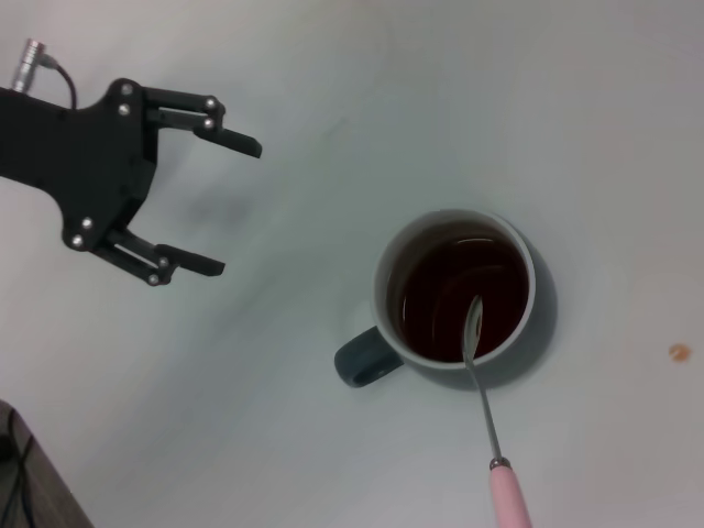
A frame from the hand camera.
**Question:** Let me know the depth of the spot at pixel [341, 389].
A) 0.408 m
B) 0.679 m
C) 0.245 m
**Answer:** A

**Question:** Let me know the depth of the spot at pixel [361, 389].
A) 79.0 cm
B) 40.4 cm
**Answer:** B

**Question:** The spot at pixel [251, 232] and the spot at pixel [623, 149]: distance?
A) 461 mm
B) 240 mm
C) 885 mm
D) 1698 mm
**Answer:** B

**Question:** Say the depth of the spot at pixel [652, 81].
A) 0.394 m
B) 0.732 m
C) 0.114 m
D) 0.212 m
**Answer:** A

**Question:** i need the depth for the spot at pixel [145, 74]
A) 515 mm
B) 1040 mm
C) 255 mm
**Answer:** A

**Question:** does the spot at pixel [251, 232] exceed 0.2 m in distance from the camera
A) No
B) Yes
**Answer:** B

